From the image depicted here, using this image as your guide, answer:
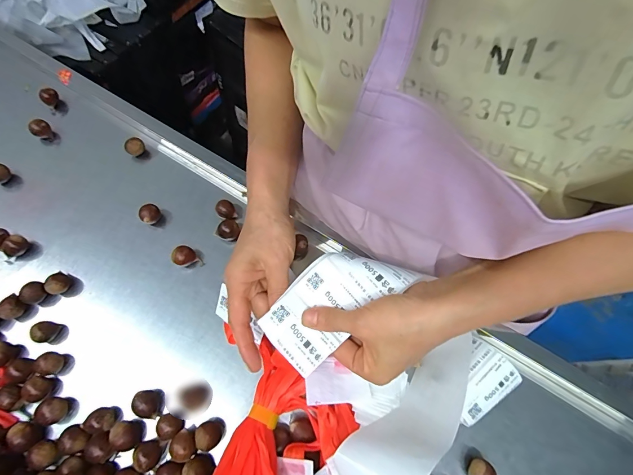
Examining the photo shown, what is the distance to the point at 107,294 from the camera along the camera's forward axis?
1.182ft

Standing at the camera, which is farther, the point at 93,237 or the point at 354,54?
the point at 93,237

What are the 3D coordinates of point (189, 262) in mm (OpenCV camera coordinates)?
(-140, 27, 369)

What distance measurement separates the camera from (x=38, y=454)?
28.3 cm

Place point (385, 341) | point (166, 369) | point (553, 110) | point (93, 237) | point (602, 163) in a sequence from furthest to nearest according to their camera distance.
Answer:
1. point (93, 237)
2. point (166, 369)
3. point (385, 341)
4. point (602, 163)
5. point (553, 110)

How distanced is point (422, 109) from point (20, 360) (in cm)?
41.0

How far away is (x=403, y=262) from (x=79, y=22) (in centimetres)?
98.1

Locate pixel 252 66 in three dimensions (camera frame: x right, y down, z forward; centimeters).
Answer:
(-6.7, -17.6, 34.4)

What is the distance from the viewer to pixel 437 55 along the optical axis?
16.1 cm

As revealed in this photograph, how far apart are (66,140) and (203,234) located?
24.8 cm

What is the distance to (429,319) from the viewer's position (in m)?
0.244

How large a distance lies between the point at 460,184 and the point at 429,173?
0.060 feet

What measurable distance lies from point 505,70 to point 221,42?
39.00 inches

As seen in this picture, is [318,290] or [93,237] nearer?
[318,290]

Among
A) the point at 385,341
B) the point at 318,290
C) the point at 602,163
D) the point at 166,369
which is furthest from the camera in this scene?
the point at 166,369

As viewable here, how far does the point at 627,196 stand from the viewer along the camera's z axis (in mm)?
210

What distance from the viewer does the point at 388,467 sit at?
0.845ft

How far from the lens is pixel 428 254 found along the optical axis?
0.302 metres

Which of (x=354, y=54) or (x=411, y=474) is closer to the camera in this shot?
(x=354, y=54)

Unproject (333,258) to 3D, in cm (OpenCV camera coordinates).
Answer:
(1.4, 1.8, 29.7)

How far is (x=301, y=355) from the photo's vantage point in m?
0.284

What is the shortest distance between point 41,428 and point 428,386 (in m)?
0.353

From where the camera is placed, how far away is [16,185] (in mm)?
399
